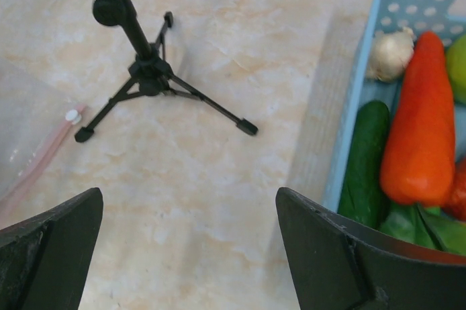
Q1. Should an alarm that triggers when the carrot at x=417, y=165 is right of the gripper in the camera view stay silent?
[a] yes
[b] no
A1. [b] no

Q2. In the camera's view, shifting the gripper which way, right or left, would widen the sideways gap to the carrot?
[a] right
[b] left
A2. [b] left

